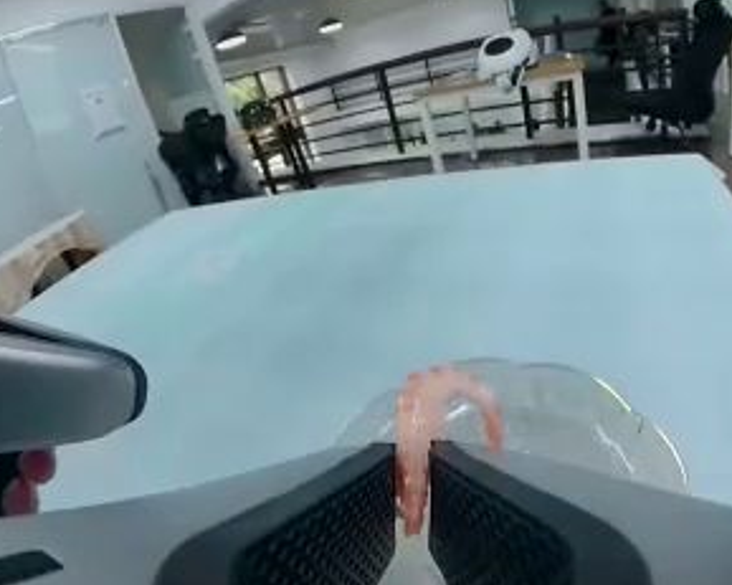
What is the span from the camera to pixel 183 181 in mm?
3442

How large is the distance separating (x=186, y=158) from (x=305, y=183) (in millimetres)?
1138

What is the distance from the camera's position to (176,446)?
10.59 inches

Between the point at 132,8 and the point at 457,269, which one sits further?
the point at 132,8

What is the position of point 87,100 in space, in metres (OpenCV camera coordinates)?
(-2.417, -1.539, 2.697)

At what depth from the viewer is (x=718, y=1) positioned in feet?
4.096

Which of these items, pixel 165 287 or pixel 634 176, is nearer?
pixel 634 176

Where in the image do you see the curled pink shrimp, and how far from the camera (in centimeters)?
(411, 462), 10.6 centimeters

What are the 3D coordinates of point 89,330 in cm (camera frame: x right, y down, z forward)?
(-39.3, 6.0, 49.9)

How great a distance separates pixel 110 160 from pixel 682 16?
180.76 inches

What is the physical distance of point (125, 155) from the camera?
306.3 centimetres

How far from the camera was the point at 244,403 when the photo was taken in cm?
28.6

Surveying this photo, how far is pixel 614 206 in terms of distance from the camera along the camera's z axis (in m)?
0.337

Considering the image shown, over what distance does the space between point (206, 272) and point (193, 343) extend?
0.582ft

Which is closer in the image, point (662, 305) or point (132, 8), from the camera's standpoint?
point (662, 305)

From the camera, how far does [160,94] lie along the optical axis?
3.432m

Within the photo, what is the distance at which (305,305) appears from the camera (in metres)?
0.377

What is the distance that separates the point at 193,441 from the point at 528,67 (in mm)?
2149
